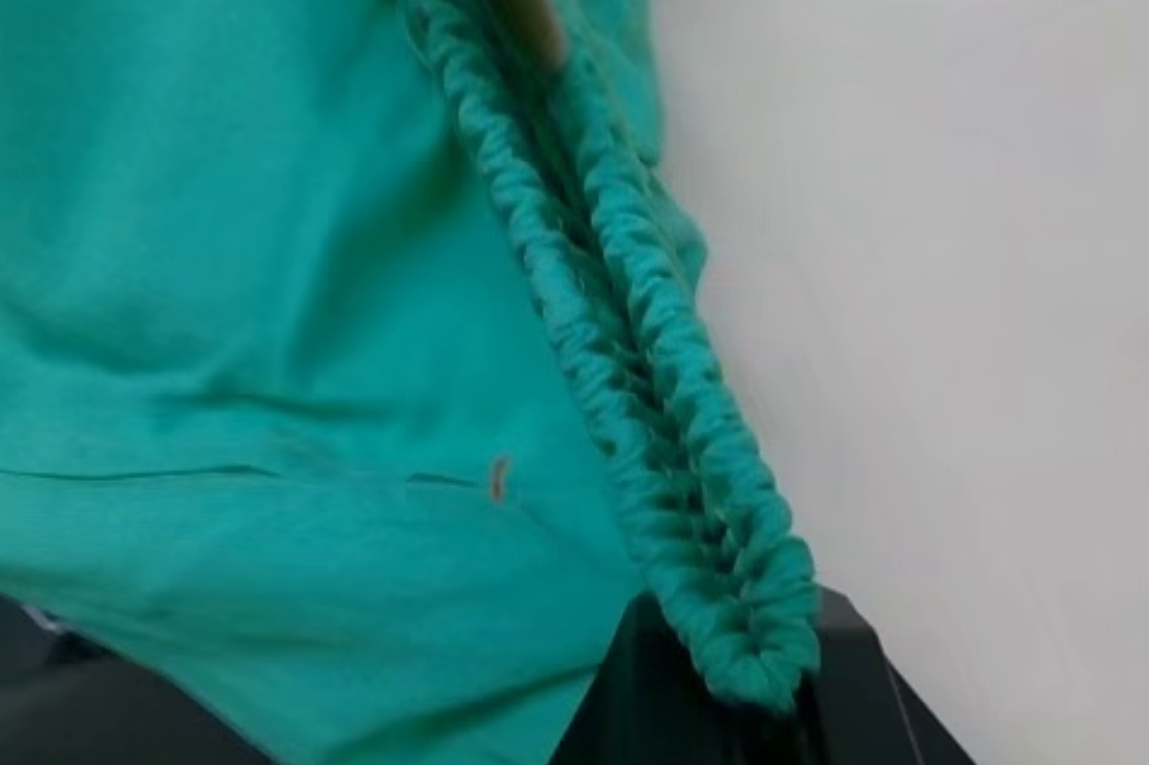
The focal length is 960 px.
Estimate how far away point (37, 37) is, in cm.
11.0
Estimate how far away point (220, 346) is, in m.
0.115
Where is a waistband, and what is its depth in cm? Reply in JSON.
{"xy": [662, 450], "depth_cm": 7.8}
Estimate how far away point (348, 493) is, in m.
0.113
